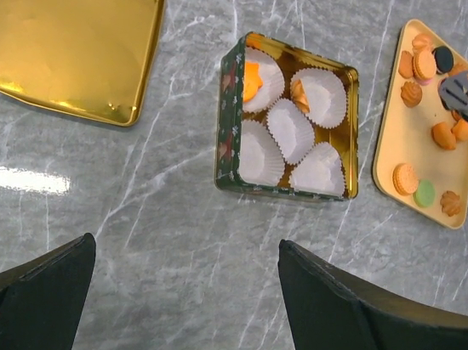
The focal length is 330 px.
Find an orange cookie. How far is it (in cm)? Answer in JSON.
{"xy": [405, 178], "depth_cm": 49.9}
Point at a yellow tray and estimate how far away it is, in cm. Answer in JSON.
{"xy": [76, 59], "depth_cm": 33.3}
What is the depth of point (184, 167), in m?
0.373
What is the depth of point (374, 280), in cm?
47.8
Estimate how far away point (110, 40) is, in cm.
34.8
